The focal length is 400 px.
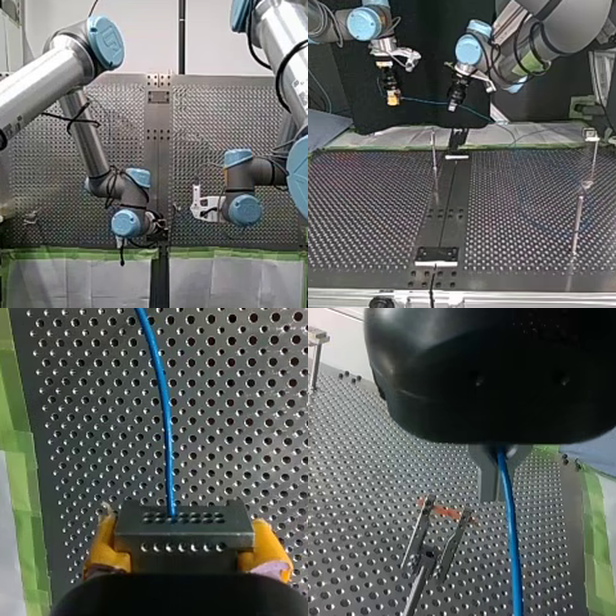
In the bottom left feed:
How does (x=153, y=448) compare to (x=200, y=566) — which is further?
(x=153, y=448)

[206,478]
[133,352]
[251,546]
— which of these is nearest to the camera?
[251,546]

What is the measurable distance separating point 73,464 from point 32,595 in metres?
0.228

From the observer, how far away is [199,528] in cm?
12.6

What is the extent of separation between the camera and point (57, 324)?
1.414 feet

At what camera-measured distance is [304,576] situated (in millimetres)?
460

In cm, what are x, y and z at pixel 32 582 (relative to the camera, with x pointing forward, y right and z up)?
(57.4, -17.1, -17.0)

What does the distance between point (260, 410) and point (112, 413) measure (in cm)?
16.1

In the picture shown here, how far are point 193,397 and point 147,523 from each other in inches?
11.92

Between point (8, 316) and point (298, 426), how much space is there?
0.324 metres

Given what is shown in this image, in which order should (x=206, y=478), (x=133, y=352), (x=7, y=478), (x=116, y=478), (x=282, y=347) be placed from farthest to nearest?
(x=7, y=478) > (x=116, y=478) > (x=206, y=478) > (x=133, y=352) > (x=282, y=347)

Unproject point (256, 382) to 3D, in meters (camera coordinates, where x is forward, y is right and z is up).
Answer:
(0.396, 0.103, 0.079)

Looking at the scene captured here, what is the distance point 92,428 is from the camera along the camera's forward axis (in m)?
0.461

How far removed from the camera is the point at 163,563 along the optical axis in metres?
0.128

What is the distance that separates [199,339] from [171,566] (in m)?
0.311

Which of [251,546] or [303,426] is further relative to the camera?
[303,426]

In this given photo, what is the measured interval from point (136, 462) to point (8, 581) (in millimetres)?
284

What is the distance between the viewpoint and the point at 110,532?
13.7 centimetres

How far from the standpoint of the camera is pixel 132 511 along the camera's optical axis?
0.454ft

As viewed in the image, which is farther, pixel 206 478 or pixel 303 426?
pixel 206 478

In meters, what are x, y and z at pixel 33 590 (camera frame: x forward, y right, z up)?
(0.579, -0.171, -0.183)

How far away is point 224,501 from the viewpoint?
45.1 cm

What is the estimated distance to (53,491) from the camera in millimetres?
507
